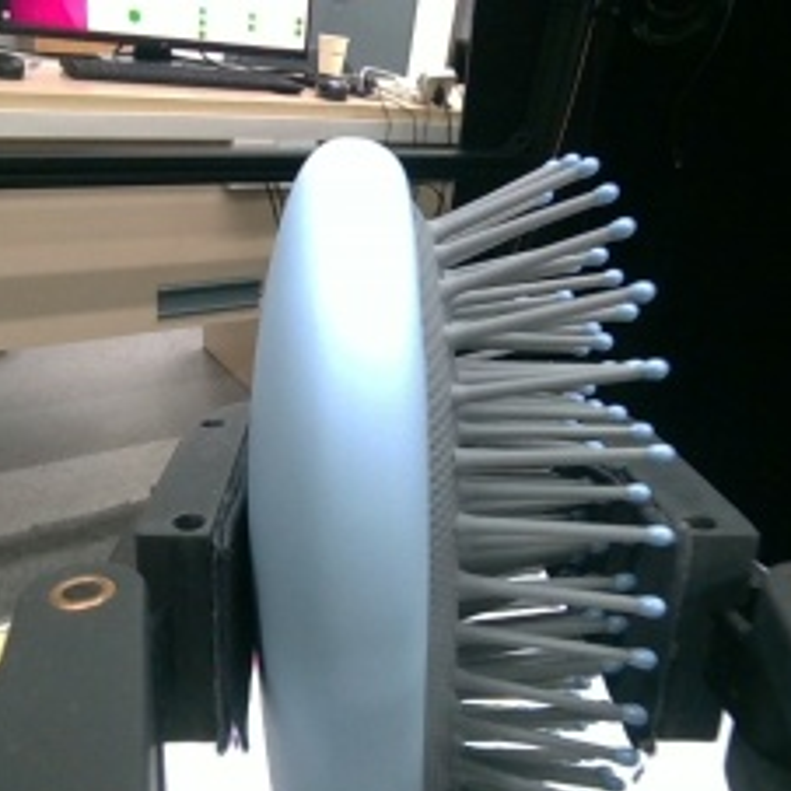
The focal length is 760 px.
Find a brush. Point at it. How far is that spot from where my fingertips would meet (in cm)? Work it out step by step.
Where the fingertips would meet: pixel (403, 463), depth ≈ 11.2 cm
Brush: pixel (442, 446), depth ≈ 7.9 cm
Ahead = object depth - fingertip depth = 7.9 - 11.2 = -3.3 cm
Right of the fingertips ≈ 0.1 cm
Down from the fingertips ≈ -0.4 cm
Total distance = sqrt(ahead^2 + right^2 + down^2) = sqrt((-3.3)^2 + 0.1^2 + (-0.4)^2) = 3.3 cm
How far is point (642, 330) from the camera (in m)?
1.424
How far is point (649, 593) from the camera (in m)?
0.085
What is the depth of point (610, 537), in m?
0.086
